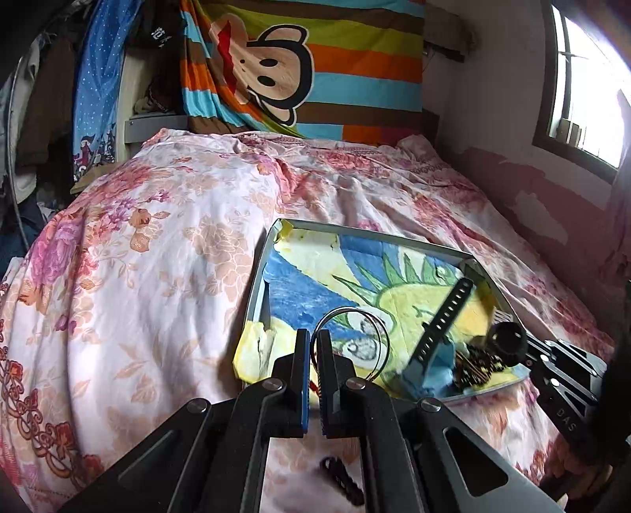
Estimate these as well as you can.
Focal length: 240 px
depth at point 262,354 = 179 mm
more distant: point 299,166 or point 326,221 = point 299,166
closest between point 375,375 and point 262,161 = point 375,375
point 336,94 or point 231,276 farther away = point 336,94
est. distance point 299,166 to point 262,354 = 744 mm
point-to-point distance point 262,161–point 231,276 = 364 mm
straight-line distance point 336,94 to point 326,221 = 1206 mm
